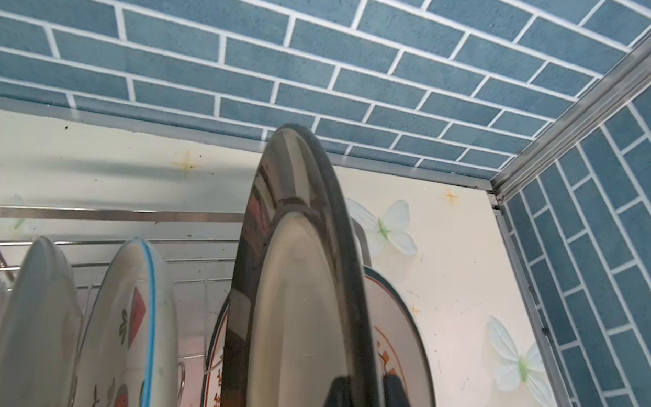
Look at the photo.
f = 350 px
Operator: how about the spot at [536, 217], is it farther than 30 inches from the camera
Return a boolean.
Robot: False
Operator: I need to know if the spot at [589, 121] is closer than 39 inches to the camera. Return a boolean.
Robot: True
Operator: If I drew a straight line from the spot at [460, 288] to the spot at [536, 217], how long would it be? Tell me briefly.
Robot: Looks like 8.6 inches.
